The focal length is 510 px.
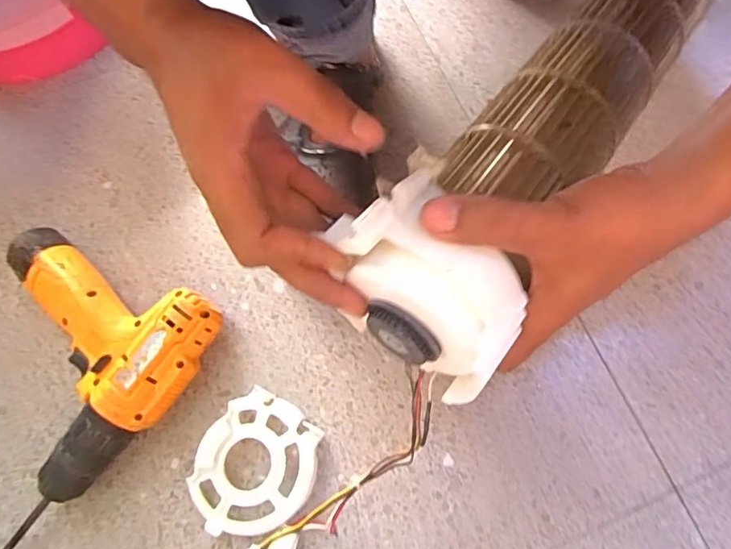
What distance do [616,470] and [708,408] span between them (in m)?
0.093

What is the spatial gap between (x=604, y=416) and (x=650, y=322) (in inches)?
3.67

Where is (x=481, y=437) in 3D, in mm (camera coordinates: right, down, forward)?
(96, 133, 423)

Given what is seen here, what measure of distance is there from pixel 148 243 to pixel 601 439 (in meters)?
0.439

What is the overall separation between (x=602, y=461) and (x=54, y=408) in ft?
1.516

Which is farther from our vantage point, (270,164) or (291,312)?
(291,312)

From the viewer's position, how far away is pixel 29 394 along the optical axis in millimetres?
471

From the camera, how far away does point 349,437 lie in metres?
0.434

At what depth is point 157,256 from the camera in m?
0.496

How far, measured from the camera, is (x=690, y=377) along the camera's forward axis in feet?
1.373

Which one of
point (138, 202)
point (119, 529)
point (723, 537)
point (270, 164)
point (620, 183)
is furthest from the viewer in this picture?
point (138, 202)

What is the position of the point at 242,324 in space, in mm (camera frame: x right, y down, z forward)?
(-109, 44, 472)

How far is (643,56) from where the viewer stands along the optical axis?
1.105ft

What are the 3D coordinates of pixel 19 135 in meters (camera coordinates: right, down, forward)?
(-0.358, -0.146, 0.554)

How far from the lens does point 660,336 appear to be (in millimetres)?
430

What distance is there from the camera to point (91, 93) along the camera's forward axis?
0.563m

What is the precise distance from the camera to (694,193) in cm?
23.3

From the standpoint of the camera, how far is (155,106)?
550 mm

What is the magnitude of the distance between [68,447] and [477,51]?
1.707 feet

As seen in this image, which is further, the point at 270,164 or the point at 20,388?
the point at 20,388

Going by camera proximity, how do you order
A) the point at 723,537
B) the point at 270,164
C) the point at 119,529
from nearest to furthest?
the point at 270,164, the point at 723,537, the point at 119,529

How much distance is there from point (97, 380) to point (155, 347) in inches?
2.15

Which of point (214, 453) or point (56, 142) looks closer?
point (214, 453)
